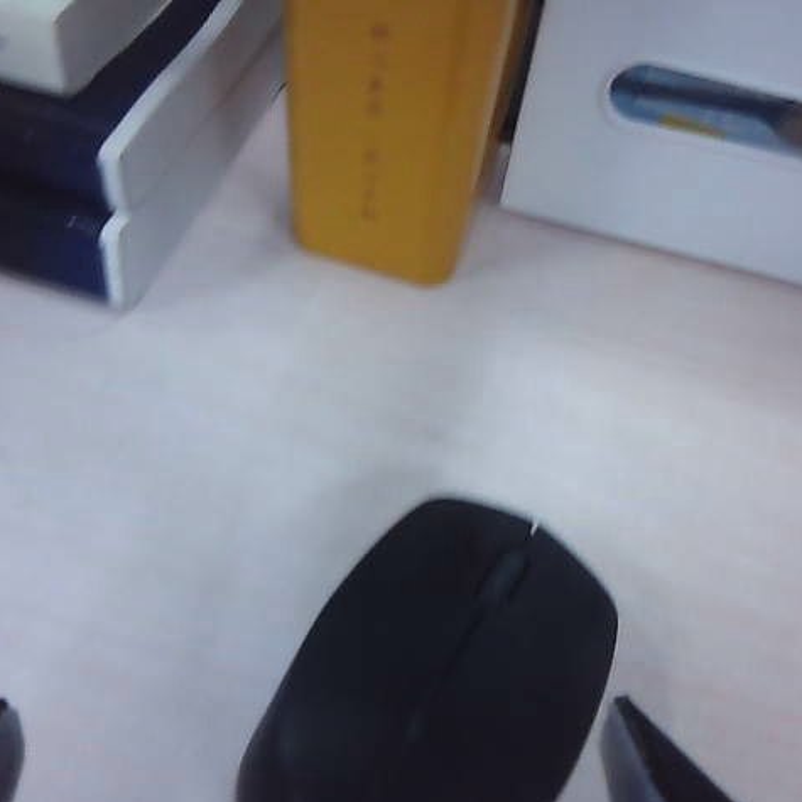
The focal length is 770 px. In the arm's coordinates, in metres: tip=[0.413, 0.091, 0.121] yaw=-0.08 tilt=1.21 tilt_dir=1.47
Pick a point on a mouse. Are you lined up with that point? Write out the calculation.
Mouse: at (443, 677)
Where the gripper would land if lowered vertically: (318, 799)
Gap right in the image ≈ 0.024 m
Gap up in the image ≈ 0.023 m
Image right, in the arm's axes = (cos(yaw), sin(yaw)) = (cos(-0.08), sin(-0.08)) = (0.997, -0.080)
Image up, in the arm's axes = (-sin(yaw), cos(yaw)) = (0.080, 0.997)
Move = gap right · image right + gap up · image up = 0.024 · (0.997, -0.080) + 0.023 · (0.080, 0.997) = (0.026, 0.021) m
Goal = tip + move = (0.413, 0.091) + (0.026, 0.021) = (0.439, 0.112) m
Distance to move = √(0.026² + 0.021²) = 0.033 m
Lined up (within 0.02 m)? 0.033 ≥ 0.02, so no
